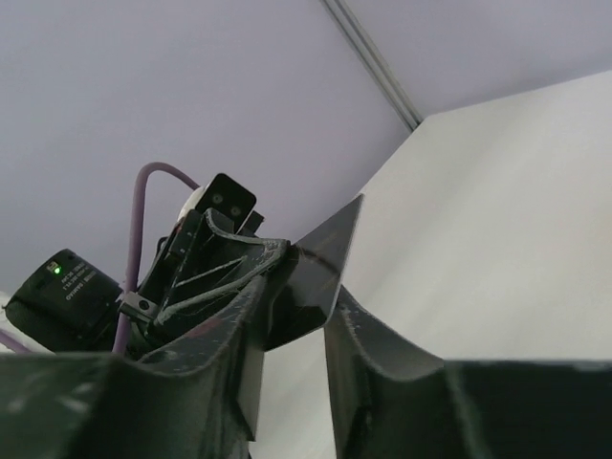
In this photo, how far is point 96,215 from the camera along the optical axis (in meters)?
0.667

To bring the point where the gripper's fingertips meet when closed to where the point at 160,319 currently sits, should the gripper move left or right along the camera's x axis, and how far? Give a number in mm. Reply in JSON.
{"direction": "left", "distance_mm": 73}

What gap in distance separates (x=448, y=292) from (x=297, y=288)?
1.083 ft

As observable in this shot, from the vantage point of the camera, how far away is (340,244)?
0.136m

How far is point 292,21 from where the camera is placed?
0.780m

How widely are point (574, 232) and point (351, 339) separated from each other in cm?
38.2

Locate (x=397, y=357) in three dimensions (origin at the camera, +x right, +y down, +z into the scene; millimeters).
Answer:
(18, 25, 74)

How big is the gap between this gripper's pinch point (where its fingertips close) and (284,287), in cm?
0.5

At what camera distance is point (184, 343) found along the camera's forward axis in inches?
3.26

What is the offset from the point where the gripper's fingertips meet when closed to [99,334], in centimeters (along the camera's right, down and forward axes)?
(-13.8, 5.0, 10.7)

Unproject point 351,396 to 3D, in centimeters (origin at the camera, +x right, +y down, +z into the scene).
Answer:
(0.9, 3.2, 7.3)

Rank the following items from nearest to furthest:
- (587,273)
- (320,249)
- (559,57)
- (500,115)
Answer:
1. (320,249)
2. (587,273)
3. (559,57)
4. (500,115)

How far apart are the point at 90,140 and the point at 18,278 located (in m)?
0.265

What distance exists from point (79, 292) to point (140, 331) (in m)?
0.052

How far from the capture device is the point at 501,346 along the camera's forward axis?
330mm

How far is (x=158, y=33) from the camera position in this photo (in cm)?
68.0

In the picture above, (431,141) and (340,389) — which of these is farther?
(431,141)

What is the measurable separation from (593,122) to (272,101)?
551mm

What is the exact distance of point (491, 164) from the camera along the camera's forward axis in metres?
0.549

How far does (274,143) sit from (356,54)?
0.289 m

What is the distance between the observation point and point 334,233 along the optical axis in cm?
14.8

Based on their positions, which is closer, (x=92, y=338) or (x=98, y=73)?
(x=92, y=338)

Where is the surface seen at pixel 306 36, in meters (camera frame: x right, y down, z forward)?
(0.001, -0.419, 0.795)

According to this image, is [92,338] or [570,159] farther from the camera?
[570,159]

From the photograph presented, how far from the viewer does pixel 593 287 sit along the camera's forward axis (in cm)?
31.5

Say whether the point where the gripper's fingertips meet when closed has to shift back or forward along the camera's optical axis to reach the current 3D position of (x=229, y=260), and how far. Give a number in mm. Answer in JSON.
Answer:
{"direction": "forward", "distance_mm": 64}

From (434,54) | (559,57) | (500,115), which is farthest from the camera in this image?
(434,54)
